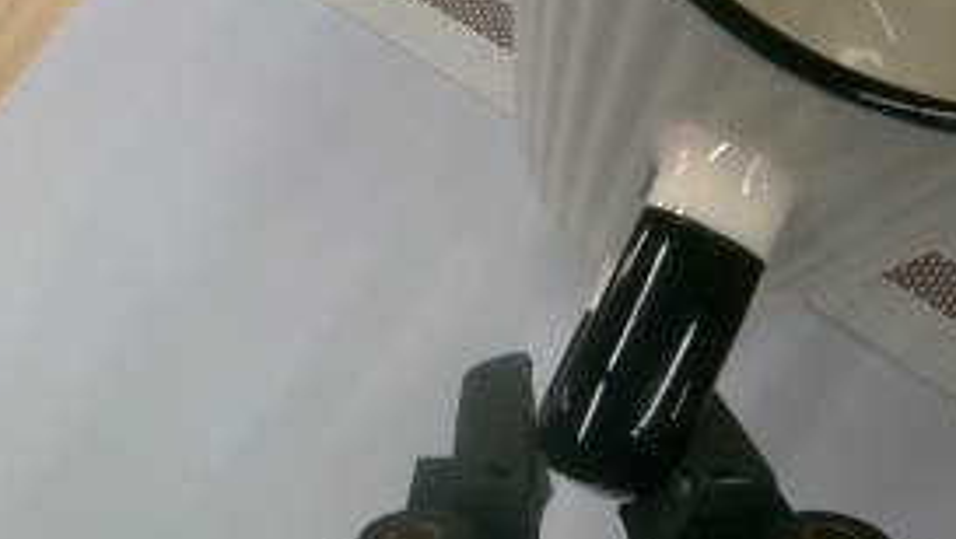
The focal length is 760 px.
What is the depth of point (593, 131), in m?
0.08
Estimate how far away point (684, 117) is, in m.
0.07
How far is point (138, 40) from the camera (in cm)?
22.6
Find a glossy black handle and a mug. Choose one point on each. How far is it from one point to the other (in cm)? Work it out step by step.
Glossy black handle: pixel (656, 334), depth ≈ 6.7 cm
Mug: pixel (800, 110), depth ≈ 5.5 cm
Offset in the image plane ≈ 1.8 cm
Depth offset = 6.7 − 5.5 = 1.2 cm
Straight-line distance = √(offset in the image plane² + depth offset²) = √(1.8² + 1.2²) = 2.2 cm
